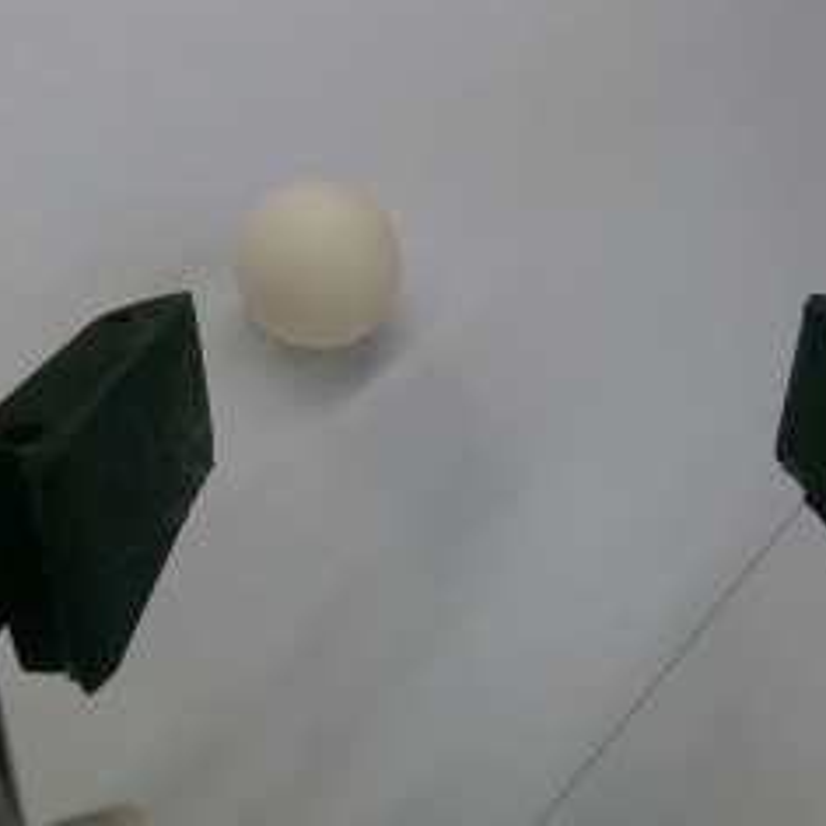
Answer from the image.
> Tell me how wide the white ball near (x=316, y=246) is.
3.6 cm
